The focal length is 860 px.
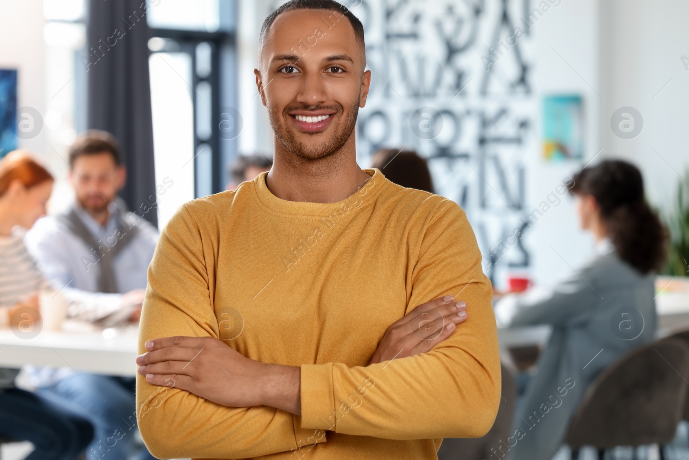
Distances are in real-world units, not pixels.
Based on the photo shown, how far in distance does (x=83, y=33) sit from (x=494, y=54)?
9.31ft

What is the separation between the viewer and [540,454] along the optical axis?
3.18 m

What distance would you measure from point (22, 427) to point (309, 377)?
6.99ft

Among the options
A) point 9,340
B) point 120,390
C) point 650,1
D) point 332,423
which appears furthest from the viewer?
point 650,1

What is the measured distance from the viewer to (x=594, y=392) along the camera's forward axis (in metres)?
3.06

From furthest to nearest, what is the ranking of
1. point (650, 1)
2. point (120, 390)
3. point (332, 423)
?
point (650, 1) → point (120, 390) → point (332, 423)

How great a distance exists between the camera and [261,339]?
1.43m

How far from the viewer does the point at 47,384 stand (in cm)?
356

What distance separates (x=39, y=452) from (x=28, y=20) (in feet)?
8.44

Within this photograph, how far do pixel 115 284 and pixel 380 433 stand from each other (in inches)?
116

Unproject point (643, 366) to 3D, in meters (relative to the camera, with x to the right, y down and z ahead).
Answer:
(1.05, 0.48, 3.07)

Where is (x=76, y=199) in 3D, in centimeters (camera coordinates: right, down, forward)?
(-124, -14, 398)

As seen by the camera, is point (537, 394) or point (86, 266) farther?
point (86, 266)

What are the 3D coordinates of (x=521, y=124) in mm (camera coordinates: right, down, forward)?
(1226, -733, 6016)

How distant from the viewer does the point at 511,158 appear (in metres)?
6.06

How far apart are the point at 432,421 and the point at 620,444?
198 cm

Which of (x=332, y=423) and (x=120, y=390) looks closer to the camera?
(x=332, y=423)

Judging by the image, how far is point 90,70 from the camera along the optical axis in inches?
235

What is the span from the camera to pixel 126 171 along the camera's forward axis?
20.2ft

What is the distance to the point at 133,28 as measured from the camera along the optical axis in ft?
20.2

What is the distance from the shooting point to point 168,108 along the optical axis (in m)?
6.71

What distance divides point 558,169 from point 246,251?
4.65 metres

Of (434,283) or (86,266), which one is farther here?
(86,266)
